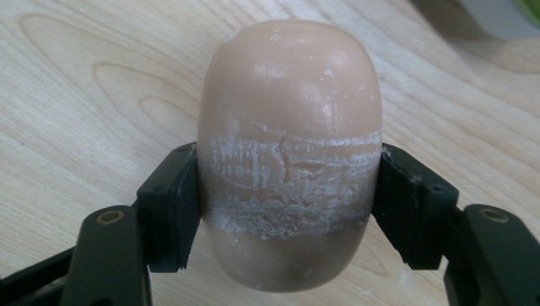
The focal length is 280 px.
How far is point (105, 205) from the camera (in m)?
0.130
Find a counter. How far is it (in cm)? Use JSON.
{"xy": [83, 77], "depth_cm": 11.3}
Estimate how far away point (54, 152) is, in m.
0.121
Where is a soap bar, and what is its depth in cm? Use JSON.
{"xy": [291, 153], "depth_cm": 7.3}
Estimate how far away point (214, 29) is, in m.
0.112
